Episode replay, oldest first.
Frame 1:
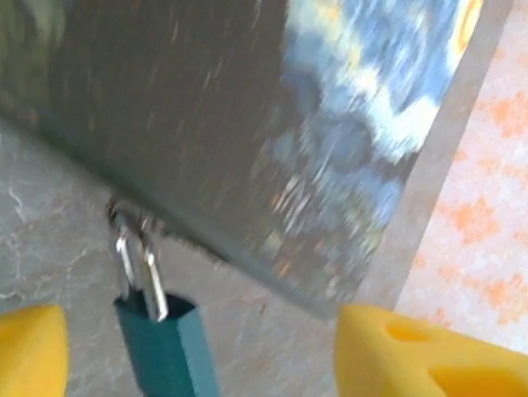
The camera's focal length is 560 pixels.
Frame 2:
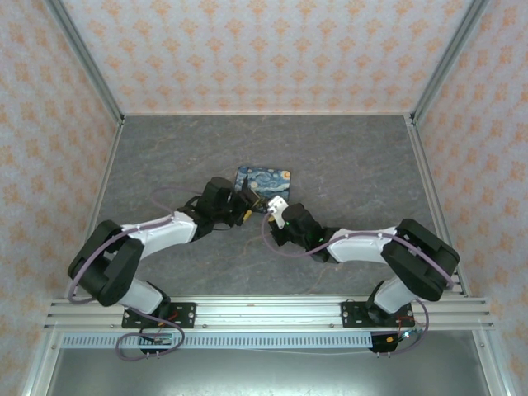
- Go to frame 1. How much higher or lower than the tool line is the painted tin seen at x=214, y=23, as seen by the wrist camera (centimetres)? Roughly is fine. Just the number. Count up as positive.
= 5
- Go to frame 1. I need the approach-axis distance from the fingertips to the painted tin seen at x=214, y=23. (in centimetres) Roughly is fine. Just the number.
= 2
